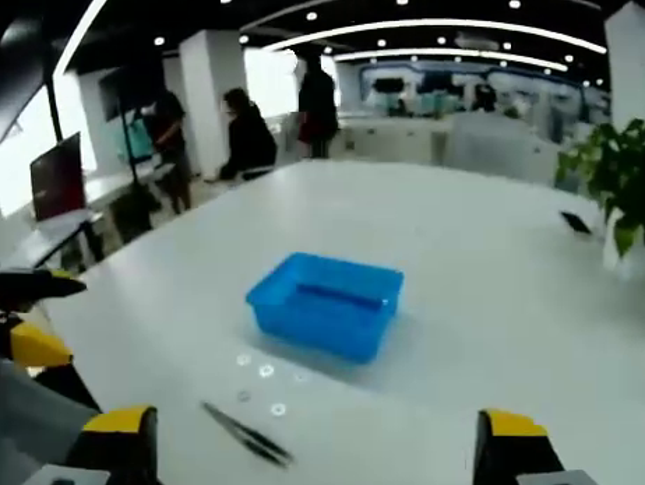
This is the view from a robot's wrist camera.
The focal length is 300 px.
(1) Depth estimate for pixel (379, 52), please.
Solution: 191.6 inches
(2) How far back from the lens is pixel (433, 418)?
Solution: 9.3 inches
(3) Straight-line distance, pixel (379, 369) to pixel (168, 303)?
Solution: 14.0 inches
(4) Kindly provide the distance between pixel (379, 52) and pixel (433, 418).
Solution: 242.0 inches
(5) Let me know the depth of pixel (168, 303).
Solution: 17.5 inches
(6) pixel (423, 287) or pixel (419, 168) nearer to camera
Solution: pixel (423, 287)
(7) Give me the range from the camera to pixel (379, 369).
Solution: 11.8 inches
